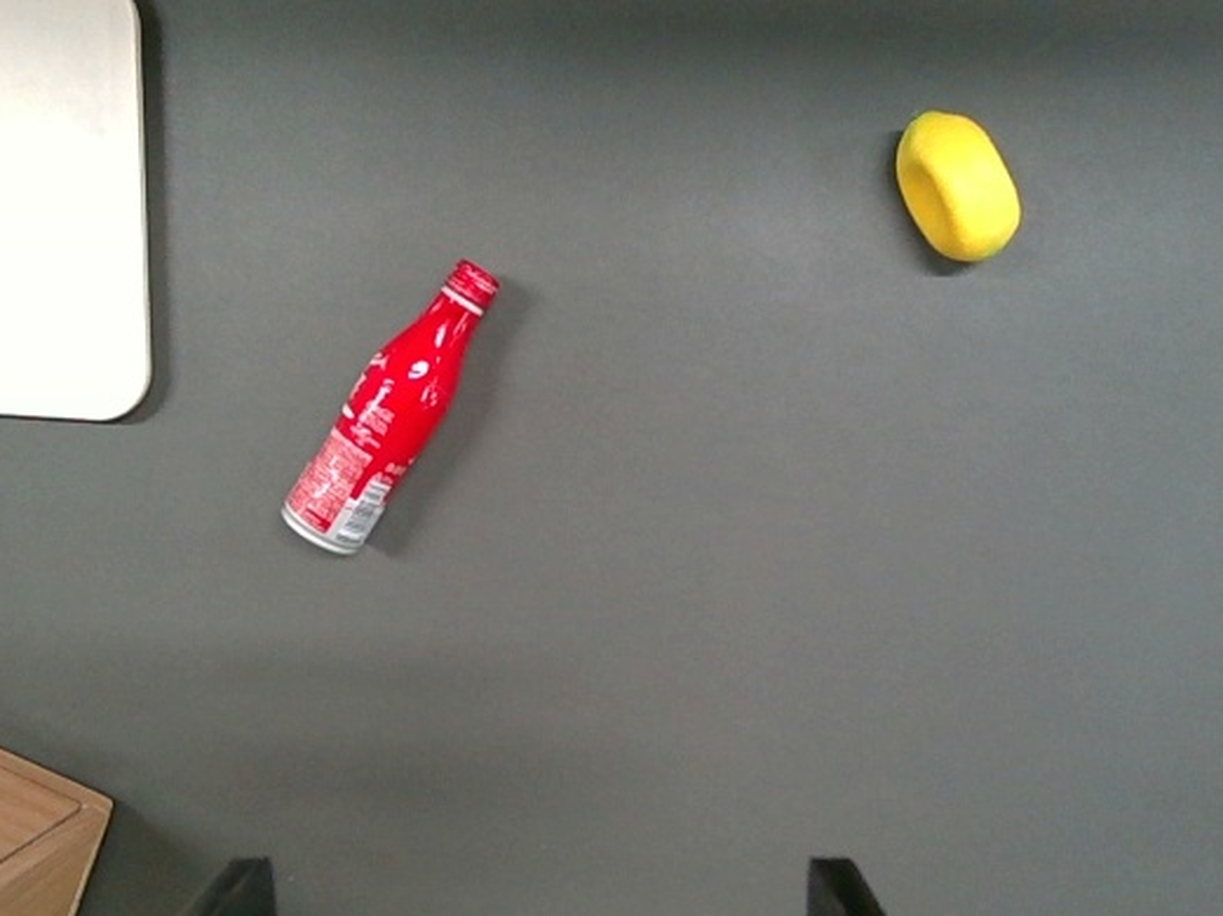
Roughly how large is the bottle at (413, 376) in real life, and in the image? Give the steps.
Actual size ~ 18.7 cm
Edges: (314, 541), (479, 267)
Apparent size = sqrt((479 - 314)**2 + (541 - 267)**2) = 320 px
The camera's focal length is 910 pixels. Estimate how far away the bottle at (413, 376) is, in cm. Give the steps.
Distance from the camera = focal length * actual size / apparent size = 910 * 18.7 / 320 = 53.2 cm
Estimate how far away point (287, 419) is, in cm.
57.1
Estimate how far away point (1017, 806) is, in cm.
58.8
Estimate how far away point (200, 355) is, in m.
0.567
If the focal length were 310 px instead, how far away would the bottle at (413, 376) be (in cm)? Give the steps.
Distance from the camera = focal length * actual size / apparent size = 310 * 18.7 / 320 = 18.1 cm
